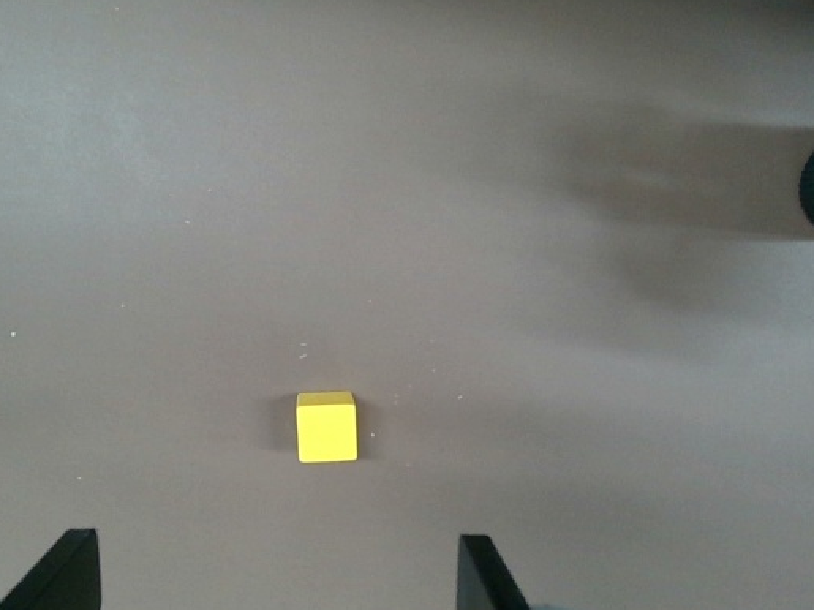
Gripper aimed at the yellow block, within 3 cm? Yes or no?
No
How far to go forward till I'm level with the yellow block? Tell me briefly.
Approximately 35.1 cm.
